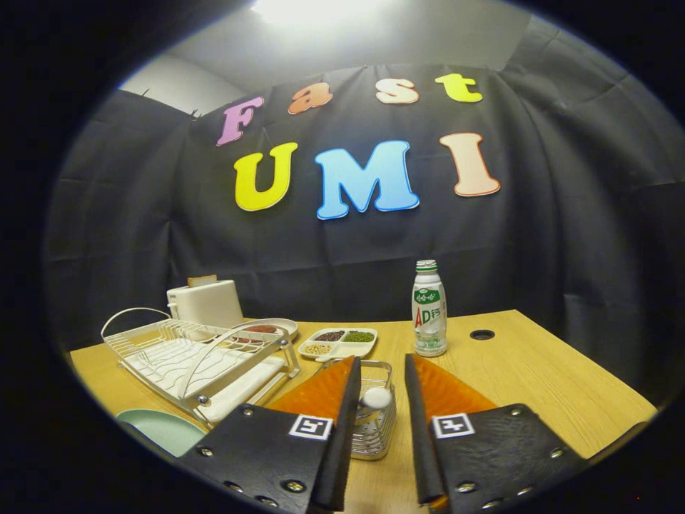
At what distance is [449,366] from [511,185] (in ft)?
2.300

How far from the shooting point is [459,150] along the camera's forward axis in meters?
0.667

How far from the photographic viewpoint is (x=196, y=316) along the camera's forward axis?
0.499 metres

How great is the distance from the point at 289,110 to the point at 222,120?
0.449 meters

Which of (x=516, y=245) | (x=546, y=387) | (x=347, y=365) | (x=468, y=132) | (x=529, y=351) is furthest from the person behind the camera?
(x=468, y=132)

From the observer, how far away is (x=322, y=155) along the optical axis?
2.612ft

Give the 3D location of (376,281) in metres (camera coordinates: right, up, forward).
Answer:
(0.107, -0.091, 0.741)

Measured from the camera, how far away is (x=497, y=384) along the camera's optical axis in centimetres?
22.4

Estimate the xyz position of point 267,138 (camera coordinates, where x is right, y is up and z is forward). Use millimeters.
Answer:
(-357, 590, 865)

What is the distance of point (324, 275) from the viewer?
0.785 metres

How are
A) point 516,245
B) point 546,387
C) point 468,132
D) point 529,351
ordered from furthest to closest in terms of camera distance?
point 468,132 > point 516,245 > point 529,351 > point 546,387

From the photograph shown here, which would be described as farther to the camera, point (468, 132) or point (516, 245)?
point (468, 132)

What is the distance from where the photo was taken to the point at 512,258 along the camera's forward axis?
2.004ft

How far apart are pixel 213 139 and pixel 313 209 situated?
0.814m

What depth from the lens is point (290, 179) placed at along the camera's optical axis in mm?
824

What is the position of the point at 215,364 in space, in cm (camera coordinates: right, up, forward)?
(-26.2, -23.0, 36.2)

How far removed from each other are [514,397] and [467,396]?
0.747 feet

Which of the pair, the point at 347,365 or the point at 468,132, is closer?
the point at 347,365

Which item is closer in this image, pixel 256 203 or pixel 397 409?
pixel 397 409

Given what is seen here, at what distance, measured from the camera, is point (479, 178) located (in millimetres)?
648

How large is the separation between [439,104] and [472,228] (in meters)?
0.613

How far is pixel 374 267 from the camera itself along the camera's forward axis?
74.4 cm

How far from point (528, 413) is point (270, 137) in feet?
3.678
